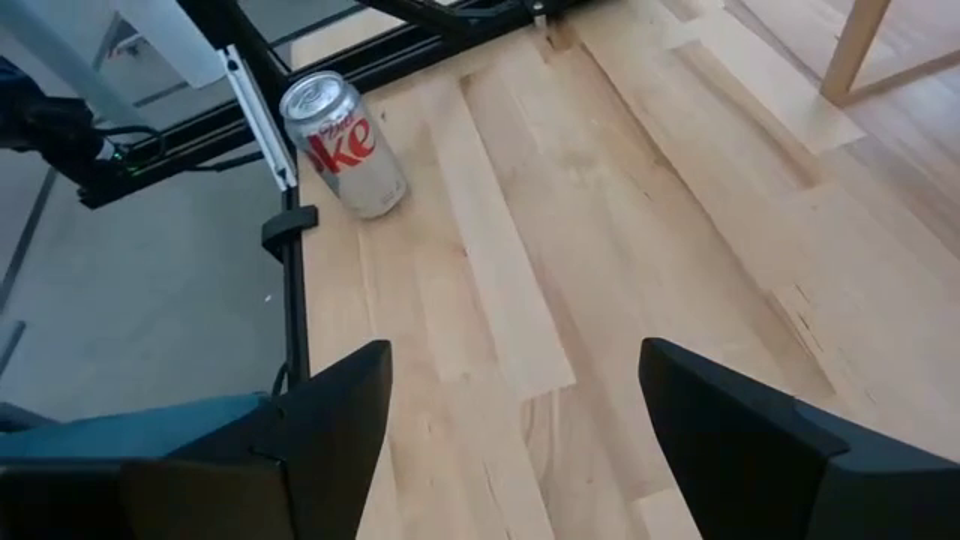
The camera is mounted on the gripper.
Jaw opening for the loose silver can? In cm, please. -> 6.1 centimeters.
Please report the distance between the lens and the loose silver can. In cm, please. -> 38.0 centimeters.
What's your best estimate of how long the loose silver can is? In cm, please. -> 12.8 centimeters.
